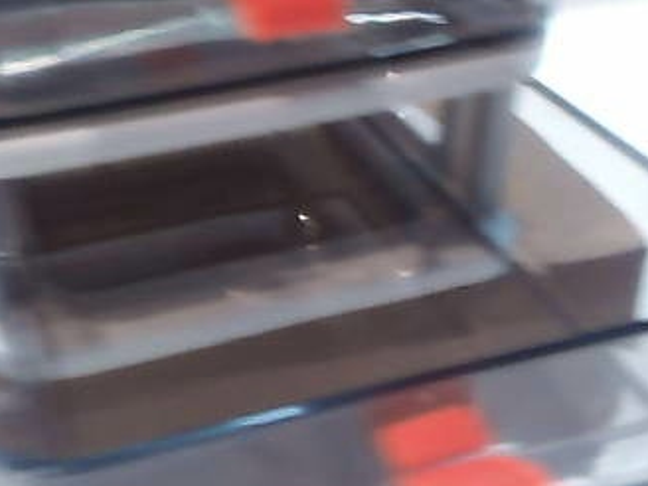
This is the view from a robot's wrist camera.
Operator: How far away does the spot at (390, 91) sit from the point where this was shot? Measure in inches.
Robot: 7.1 in or so.
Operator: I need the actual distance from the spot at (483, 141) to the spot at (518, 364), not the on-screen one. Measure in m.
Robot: I'd say 0.086 m.
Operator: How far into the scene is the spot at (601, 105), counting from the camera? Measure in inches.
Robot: Approximately 21.0 in.
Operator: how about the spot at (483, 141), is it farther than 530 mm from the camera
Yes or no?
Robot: No.
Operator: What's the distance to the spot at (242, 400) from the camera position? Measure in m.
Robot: Maybe 0.217 m.
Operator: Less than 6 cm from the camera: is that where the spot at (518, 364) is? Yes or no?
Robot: No.
